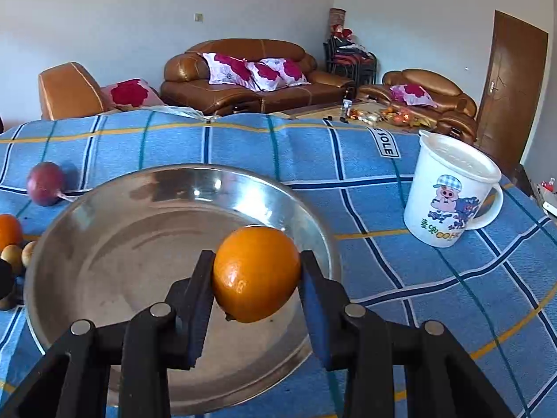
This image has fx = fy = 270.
If you cropped rows off the bottom of the photo one at a time, which of the cartoon mug at (454, 177) or the orange at (257, 263) would disappear first?
Answer: the orange
Suppose the cartoon mug at (454, 177) and the orange at (257, 263) swapped positions. From the camera's view, which side of the cartoon mug at (454, 177) would the orange at (257, 263) sit on, right or left?
Answer: right
If someone pokes the left side of the orange at (257, 263) from the camera's perspective, does it slide farther or closer with respect to the cartoon mug at (454, 177)?
Answer: closer
Suppose scene points in front of the lens get negative z values. Which object's z is the maximum of the two, the orange at (257, 263) or the cartoon mug at (454, 177)?
Answer: the orange
Which thirds line would the steel bowl at (110, 257) have to cross the centre of the frame to reach: left or right?
Answer: right
